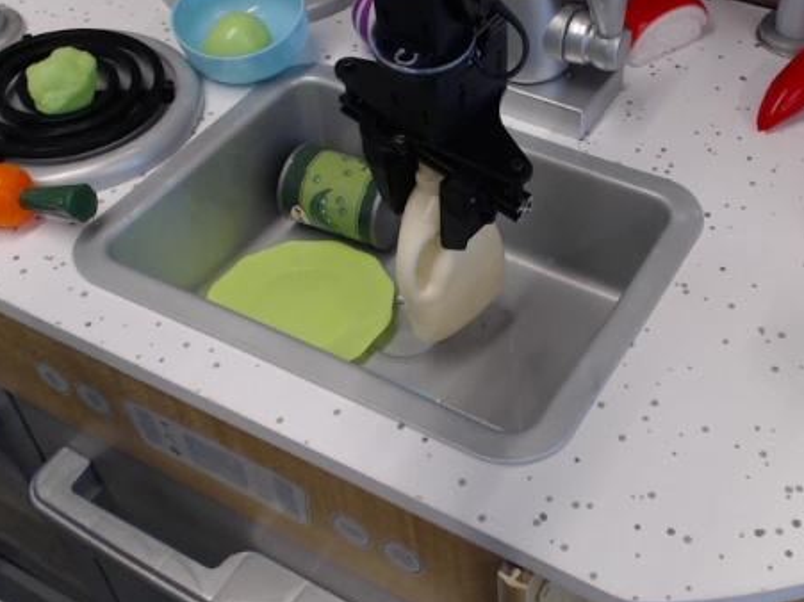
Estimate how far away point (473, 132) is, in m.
0.44
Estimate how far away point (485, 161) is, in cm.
43.5
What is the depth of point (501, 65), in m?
0.45
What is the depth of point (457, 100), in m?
0.43
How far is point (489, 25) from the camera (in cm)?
42.0
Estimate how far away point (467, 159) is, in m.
0.43
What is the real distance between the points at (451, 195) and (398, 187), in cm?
5.7
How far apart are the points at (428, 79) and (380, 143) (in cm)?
6.9
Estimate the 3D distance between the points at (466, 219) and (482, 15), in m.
0.10
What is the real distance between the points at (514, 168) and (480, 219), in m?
0.06
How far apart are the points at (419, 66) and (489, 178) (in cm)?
6.8
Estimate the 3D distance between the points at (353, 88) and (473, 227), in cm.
8.1
